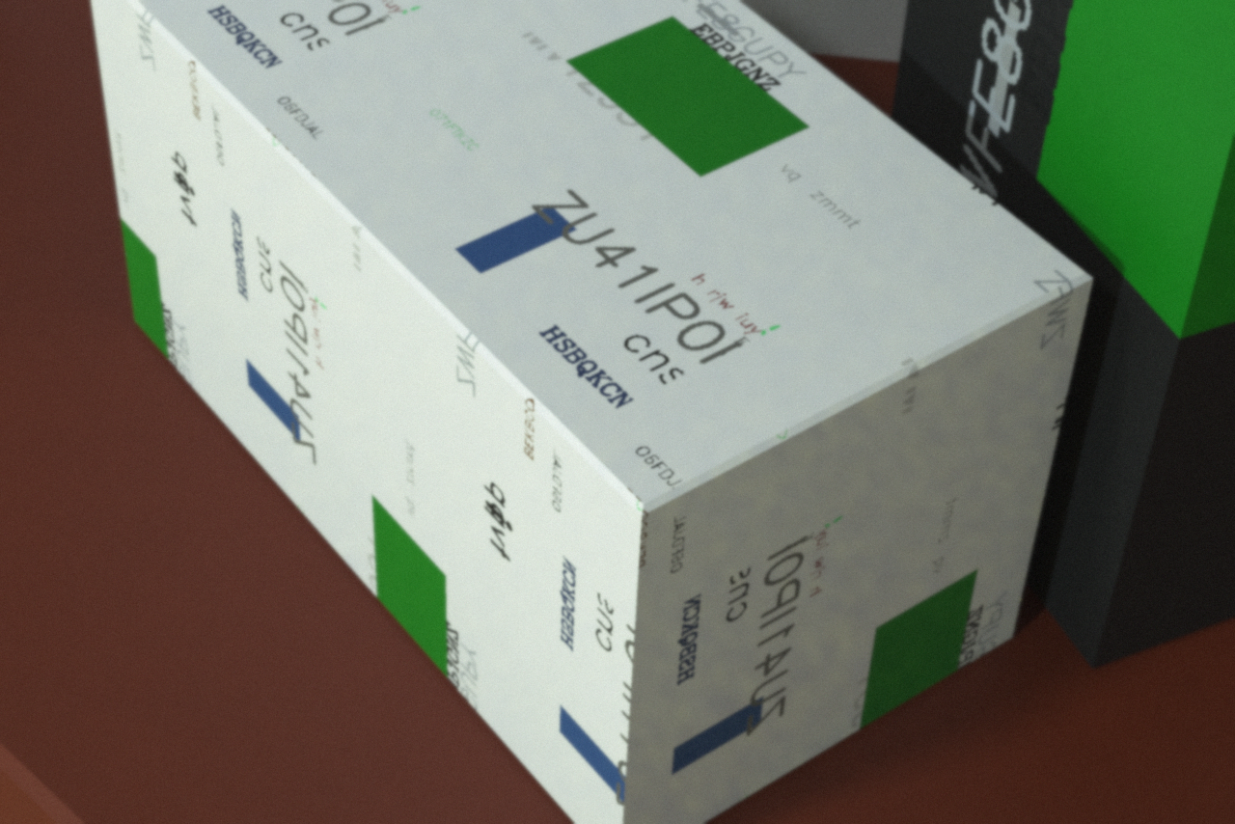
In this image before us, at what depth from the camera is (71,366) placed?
41.9 cm

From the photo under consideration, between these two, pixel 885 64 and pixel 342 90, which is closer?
pixel 342 90

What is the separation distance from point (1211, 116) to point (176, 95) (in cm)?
14.9

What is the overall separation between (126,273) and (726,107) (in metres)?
0.13

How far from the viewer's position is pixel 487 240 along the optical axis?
331 mm

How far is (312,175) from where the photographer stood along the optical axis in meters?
0.34

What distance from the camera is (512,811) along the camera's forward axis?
1.173 feet

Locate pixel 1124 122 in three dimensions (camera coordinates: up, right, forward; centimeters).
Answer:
(3.8, 6.6, 32.8)

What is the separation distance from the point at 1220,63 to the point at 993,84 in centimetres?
5.6

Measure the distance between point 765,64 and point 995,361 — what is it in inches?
2.39

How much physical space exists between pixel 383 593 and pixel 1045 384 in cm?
10.6

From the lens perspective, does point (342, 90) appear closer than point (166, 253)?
Yes

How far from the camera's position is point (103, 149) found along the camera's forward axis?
0.46 metres

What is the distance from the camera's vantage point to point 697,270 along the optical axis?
1.077 ft

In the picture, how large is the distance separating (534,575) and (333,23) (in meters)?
0.09

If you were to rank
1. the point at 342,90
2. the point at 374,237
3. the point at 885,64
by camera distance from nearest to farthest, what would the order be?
the point at 374,237
the point at 342,90
the point at 885,64

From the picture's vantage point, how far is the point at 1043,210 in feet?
1.16

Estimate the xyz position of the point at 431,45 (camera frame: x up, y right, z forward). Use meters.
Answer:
(0.053, -0.027, 0.361)

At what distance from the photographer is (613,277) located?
0.33 meters

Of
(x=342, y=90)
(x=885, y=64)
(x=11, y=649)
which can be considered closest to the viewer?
(x=342, y=90)

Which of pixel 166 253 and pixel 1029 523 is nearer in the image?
pixel 1029 523

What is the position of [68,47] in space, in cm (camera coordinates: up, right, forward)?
(7.0, -10.5, 48.0)

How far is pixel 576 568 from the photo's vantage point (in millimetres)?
320
